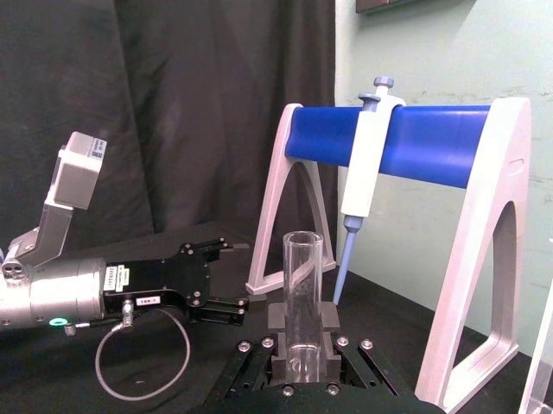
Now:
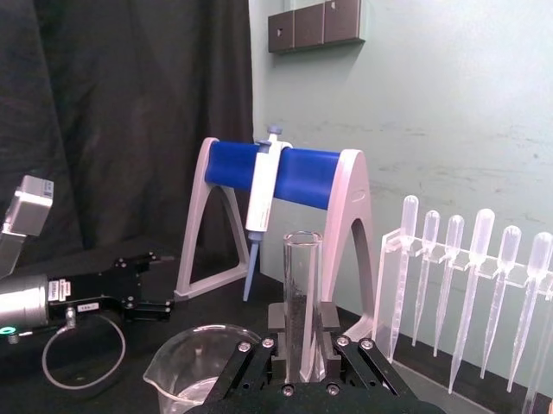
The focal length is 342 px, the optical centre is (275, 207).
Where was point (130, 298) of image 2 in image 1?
[197, 294]
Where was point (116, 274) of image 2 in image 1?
[181, 263]
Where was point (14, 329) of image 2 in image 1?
[66, 321]
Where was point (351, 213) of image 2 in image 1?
[504, 192]
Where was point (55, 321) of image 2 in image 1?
[112, 314]
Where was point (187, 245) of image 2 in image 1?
[263, 232]
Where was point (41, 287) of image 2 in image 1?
[96, 273]
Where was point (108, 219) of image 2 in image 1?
[179, 202]
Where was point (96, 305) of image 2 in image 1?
[157, 299]
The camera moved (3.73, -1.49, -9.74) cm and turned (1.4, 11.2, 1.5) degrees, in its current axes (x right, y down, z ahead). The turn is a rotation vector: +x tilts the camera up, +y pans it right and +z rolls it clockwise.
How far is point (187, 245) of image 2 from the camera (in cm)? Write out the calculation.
Match in image 1: (263, 232)
Lens distortion: small
Corrected for the turn = (263, 232) rotated by (-1.4, -11.2, -1.5) degrees = (195, 242)
Disparity in x = 195 - 187 = 8 px, too small to triangulate
Depth by eye ~ 58.7 cm
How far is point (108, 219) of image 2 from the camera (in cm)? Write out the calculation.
Match in image 1: (179, 202)
Lens distortion: small
Corrected for the turn = (179, 202) rotated by (-1.4, -11.2, -1.5) degrees = (102, 214)
Disparity in x = 102 - 108 = -6 px, too small to triangulate
Depth by eye ~ 80.8 cm
